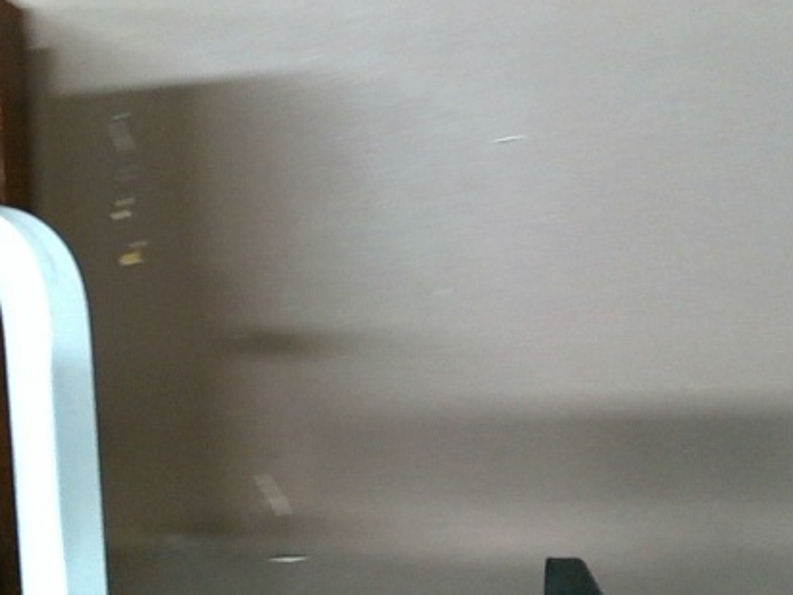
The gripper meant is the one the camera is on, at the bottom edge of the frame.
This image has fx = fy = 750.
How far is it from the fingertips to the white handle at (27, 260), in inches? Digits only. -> 3.7
